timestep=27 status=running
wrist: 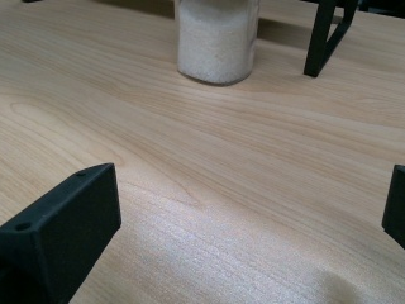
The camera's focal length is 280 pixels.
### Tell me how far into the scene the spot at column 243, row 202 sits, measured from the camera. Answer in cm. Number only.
18.6

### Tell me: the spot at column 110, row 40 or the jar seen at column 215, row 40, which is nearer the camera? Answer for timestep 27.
jar seen at column 215, row 40

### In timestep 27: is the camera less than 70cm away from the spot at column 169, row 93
Yes

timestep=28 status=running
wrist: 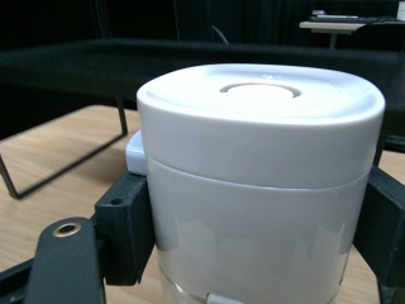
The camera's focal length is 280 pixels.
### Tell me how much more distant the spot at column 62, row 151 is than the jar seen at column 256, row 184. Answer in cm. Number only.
43.3

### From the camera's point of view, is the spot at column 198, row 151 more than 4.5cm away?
Yes

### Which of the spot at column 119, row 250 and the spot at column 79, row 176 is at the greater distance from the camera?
spot at column 79, row 176

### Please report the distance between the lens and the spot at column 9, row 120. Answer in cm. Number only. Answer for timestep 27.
25.7

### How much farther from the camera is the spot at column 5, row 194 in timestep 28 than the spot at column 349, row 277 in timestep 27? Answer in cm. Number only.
24.8

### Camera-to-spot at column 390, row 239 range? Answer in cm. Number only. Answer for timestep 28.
6.9

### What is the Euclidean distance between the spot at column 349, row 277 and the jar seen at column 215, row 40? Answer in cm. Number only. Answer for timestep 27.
23.1

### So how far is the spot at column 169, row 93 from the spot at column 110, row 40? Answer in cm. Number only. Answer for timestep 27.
17.9

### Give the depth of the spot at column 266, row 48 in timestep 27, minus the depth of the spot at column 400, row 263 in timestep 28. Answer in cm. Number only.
33.2

